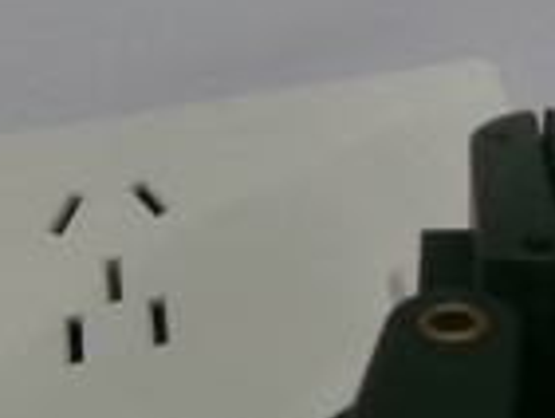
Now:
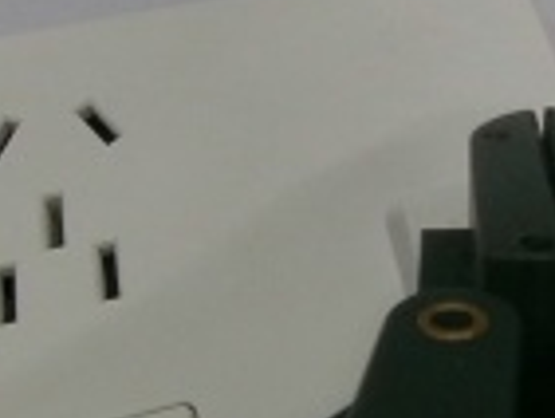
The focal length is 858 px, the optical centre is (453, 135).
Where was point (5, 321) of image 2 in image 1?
[74, 361]
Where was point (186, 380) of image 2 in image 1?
[224, 411]
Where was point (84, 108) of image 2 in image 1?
[137, 186]
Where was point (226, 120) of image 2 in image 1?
[255, 197]
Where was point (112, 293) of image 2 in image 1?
[161, 340]
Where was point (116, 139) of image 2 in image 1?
[164, 212]
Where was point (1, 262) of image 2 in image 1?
[70, 312]
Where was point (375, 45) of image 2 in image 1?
[379, 136]
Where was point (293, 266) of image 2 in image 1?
[310, 319]
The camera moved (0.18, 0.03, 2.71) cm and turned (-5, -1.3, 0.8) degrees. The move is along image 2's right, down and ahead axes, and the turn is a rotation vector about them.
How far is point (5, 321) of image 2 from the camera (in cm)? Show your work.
Match in image 1: (74, 361)
Lens distortion: small
With the camera's turn undone = (74, 361) rotated by (5, 1.3, -0.8) degrees = (107, 286)
Shift in x = 107 - 5 = 102 px
Pixels from centre = 107 - 453 = -346 px
Depth = (focal length × move right - pixels from centre × move ahead) / shift = (858 × 0.18 - (-346) × 2.71) / 102 = (154.44 - (-937.66)) / 102 = 1092.1 / 102 = 10.7 cm
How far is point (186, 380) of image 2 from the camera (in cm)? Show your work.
Match in image 1: (224, 411)
Lens distortion: small
With the camera's turn undone = (224, 411) rotated by (5, 1.3, -0.8) degrees = (253, 332)
Shift in x = 253 - 186 = 67 px
Pixels from centre = 253 - 453 = -200 px
Depth = (focal length × move right - pixels from centre × move ahead) / shift = (858 × 0.18 - (-200) × 2.71) / 67 = (154.44 - (-542)) / 67 = 696.44 / 67 = 10.4 cm
